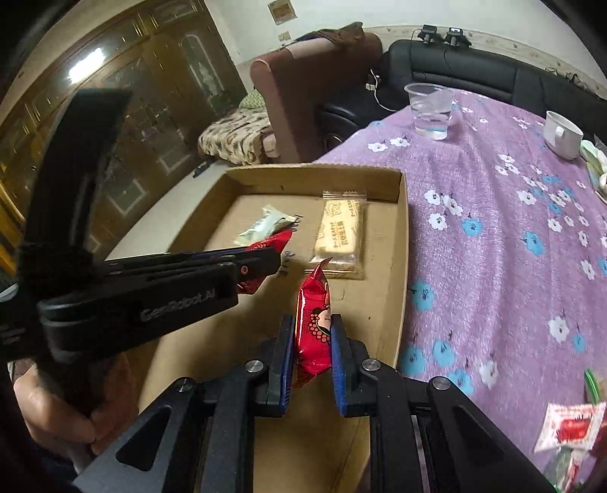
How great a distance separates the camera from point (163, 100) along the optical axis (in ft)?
6.32

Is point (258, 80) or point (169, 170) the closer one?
point (258, 80)

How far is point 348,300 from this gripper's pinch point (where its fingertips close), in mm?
53

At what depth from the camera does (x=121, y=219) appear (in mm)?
2220

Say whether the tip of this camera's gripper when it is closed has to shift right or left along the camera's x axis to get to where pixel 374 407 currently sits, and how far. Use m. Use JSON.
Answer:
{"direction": "right", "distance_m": 0.020}

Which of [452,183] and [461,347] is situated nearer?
[461,347]

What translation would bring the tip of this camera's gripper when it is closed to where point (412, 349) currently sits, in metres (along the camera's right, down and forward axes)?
(0.071, 0.026, 0.014)

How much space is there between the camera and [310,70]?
3.060 feet

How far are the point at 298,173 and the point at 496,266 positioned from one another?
0.683 feet

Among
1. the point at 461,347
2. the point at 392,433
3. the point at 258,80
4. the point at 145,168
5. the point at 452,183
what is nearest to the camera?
the point at 392,433

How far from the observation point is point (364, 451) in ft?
0.34

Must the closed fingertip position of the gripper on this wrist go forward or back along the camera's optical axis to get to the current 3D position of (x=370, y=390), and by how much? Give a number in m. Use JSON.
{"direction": "back", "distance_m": 0.062}

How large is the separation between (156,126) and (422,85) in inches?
120.32

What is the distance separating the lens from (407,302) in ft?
0.54

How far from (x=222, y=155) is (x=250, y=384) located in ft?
7.61

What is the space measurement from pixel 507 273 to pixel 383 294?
114 millimetres

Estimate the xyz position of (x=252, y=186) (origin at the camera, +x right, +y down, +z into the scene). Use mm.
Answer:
(-67, -88, 263)

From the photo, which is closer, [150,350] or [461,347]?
[461,347]

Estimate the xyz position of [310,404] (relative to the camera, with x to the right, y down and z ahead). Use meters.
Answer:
(0.001, 0.096, 0.135)

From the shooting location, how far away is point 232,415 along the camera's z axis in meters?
0.05

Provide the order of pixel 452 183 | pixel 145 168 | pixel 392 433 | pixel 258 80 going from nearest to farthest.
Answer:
pixel 392 433 → pixel 452 183 → pixel 258 80 → pixel 145 168

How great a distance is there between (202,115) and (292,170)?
10.353 ft

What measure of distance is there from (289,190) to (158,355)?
8.78 inches

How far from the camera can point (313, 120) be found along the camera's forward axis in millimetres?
1148

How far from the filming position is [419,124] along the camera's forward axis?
27.9 cm

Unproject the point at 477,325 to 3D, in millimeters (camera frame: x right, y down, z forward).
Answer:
(121, 47, 131)

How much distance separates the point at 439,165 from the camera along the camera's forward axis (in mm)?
235
